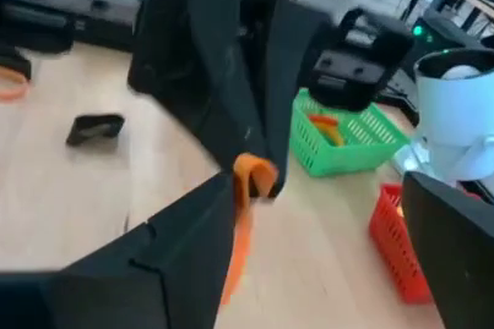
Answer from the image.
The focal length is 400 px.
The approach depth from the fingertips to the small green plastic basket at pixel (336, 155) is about 12.4 inches.
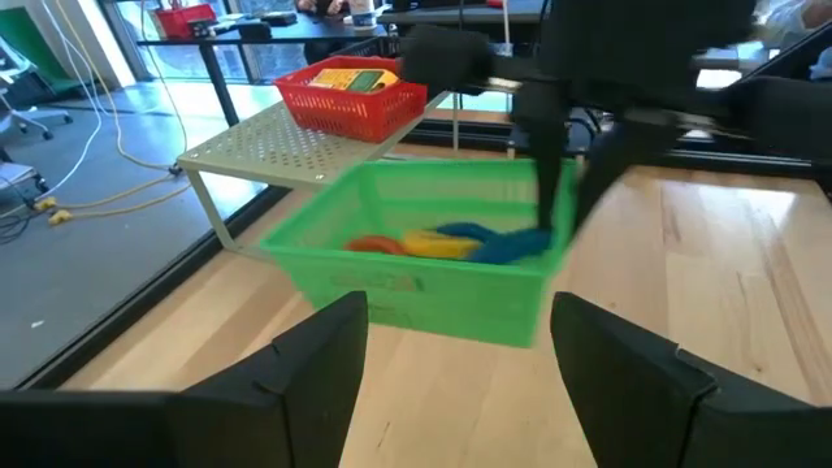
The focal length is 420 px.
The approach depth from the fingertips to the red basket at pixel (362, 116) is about 13.9 inches.
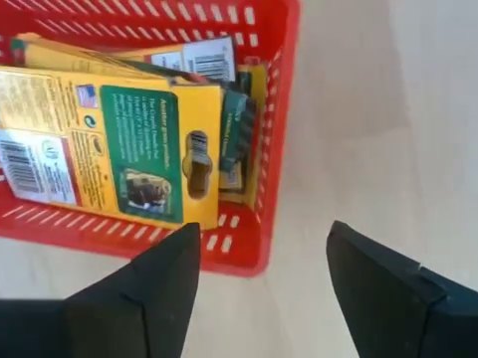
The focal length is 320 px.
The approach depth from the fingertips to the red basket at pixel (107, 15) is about 3.6 inches.
